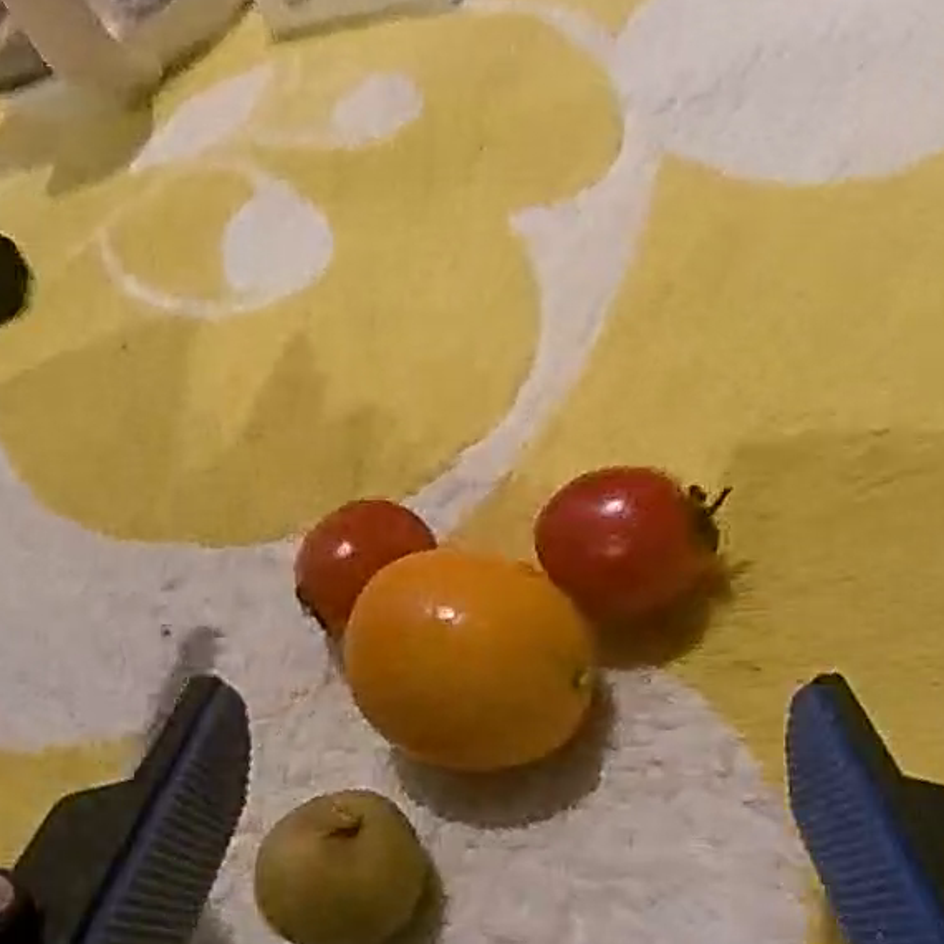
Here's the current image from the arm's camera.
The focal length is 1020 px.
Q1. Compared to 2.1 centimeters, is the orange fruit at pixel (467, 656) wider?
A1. yes

